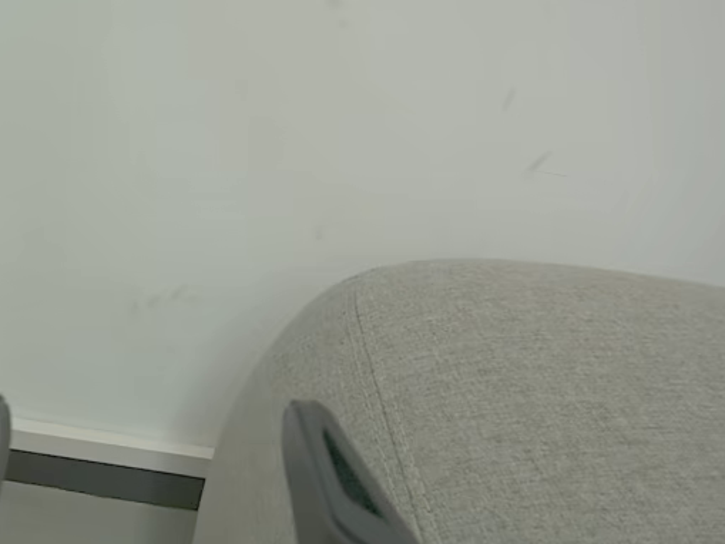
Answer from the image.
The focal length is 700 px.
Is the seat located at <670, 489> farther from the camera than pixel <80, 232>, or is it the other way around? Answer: pixel <80, 232>
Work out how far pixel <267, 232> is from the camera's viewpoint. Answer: 48.5 cm
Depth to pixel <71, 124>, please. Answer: 42.7 cm
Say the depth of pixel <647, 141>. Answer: 50.4 cm
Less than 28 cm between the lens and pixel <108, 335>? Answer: nope
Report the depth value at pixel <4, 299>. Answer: 46.9 cm
